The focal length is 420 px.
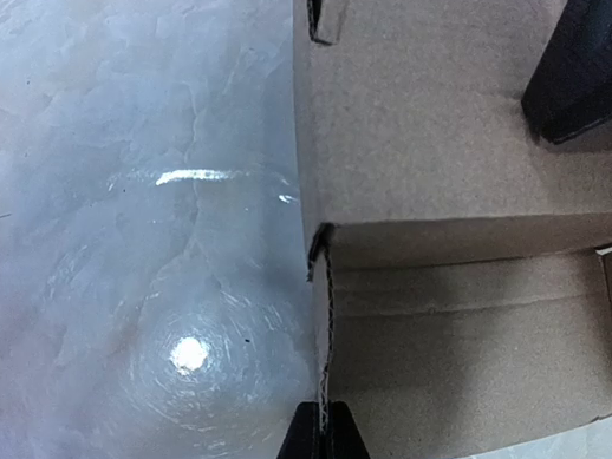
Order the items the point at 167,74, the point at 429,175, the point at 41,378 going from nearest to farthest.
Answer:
the point at 429,175 → the point at 41,378 → the point at 167,74

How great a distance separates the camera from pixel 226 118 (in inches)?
5.37

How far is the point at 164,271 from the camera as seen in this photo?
0.399 ft

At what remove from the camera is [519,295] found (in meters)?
0.121

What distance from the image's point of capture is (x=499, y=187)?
0.068 meters

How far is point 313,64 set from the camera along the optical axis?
0.232 ft

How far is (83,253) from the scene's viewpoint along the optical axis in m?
0.122

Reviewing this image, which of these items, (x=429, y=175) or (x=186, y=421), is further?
(x=186, y=421)

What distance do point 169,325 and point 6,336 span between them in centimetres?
6.1

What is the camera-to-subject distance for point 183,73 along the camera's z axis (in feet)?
0.462

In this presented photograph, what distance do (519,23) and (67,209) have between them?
142mm

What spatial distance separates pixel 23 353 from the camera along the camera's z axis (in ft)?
0.365

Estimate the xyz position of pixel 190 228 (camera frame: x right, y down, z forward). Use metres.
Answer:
(-0.035, 0.000, 0.126)

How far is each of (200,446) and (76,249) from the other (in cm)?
7.3

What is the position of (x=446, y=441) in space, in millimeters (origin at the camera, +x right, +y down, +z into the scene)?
(41, 64, 109)

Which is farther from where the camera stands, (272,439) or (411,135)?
(272,439)

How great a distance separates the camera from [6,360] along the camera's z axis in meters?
0.110

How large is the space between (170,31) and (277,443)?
5.95 inches

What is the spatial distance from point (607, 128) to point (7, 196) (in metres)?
0.183

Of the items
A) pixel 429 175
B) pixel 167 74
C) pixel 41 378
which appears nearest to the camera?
pixel 429 175

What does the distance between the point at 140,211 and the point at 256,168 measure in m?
0.040

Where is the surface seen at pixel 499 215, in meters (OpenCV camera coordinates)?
(0.033, -0.002, 0.067)
